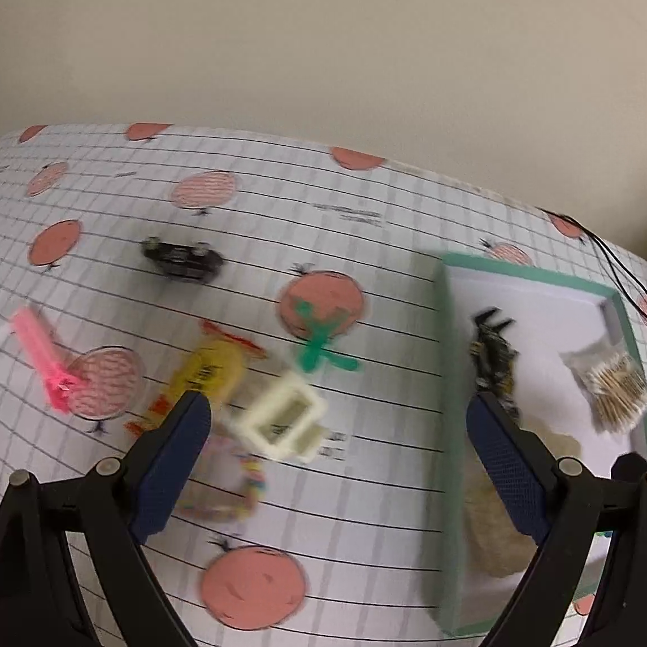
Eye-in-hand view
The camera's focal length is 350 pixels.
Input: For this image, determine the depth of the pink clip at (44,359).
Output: 188 mm
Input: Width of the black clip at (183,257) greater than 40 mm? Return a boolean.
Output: false
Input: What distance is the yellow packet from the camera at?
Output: 204 mm
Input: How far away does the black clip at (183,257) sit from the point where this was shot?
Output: 246 mm
